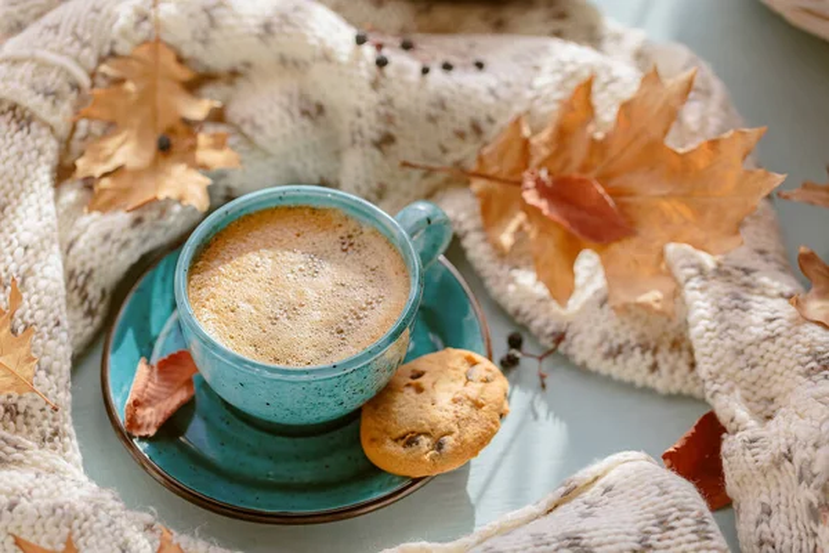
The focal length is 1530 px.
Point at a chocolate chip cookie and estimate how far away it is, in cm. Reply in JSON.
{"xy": [434, 414], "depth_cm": 54.5}
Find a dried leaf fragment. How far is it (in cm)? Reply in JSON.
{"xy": [616, 192], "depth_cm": 61.1}
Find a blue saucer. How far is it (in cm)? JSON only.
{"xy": [253, 447], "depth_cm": 55.6}
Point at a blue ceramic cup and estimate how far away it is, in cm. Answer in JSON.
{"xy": [321, 379], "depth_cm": 51.4}
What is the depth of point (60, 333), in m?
0.559
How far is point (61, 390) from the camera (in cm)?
55.2
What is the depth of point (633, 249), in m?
0.602
